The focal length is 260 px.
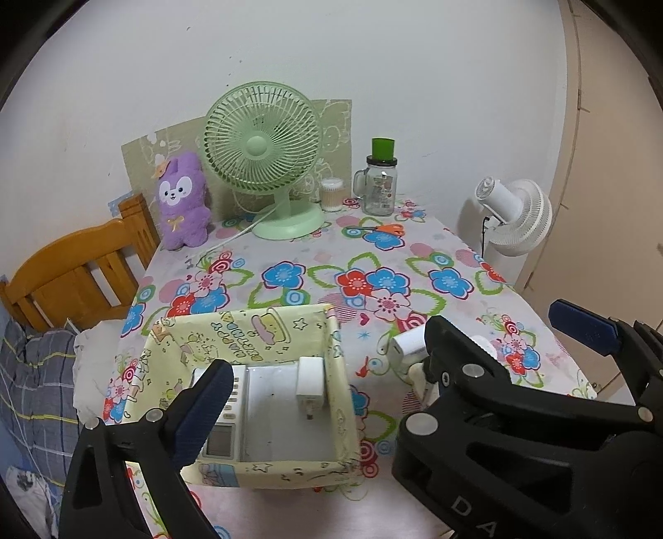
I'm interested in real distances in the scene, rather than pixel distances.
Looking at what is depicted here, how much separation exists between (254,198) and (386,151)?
1.137ft

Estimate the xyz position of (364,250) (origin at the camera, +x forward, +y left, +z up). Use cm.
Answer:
(47.8, -5.7, 7.5)

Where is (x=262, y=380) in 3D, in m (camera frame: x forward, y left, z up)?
(0.270, 0.081, -0.104)

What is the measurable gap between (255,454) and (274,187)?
422 millimetres

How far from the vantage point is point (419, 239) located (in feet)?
1.662

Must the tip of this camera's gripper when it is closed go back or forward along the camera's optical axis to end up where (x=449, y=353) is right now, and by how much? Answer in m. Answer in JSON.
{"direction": "back", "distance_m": 0.044}

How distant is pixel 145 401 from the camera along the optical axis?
0.170 m

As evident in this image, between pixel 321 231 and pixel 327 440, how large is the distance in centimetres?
41.8

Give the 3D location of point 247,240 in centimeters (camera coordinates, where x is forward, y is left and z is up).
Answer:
(52.6, 18.9, 10.8)

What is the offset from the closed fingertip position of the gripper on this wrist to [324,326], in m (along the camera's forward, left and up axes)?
(0.118, 0.009, -0.001)

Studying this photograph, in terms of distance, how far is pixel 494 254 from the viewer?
1.051 meters

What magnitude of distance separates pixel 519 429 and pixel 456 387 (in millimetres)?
25

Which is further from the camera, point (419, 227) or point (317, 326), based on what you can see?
point (419, 227)

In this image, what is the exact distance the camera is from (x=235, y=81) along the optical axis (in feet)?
1.313

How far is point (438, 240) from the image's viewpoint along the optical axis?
0.505 meters

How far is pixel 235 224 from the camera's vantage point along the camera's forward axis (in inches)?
23.10

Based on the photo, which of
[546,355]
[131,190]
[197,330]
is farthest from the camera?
[131,190]

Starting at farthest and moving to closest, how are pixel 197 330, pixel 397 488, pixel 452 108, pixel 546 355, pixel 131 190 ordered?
pixel 452 108, pixel 131 190, pixel 546 355, pixel 197 330, pixel 397 488

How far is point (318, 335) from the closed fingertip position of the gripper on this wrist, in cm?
12.8

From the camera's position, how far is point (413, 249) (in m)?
0.478

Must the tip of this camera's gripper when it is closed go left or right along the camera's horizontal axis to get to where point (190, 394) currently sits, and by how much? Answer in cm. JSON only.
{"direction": "left", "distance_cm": 5.3}

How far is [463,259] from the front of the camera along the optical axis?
454mm

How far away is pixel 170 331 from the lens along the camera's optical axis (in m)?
0.231

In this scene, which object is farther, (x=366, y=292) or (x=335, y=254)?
(x=335, y=254)

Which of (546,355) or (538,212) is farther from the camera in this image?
(538,212)

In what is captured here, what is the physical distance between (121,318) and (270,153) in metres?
0.685

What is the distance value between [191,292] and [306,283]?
21.0 centimetres
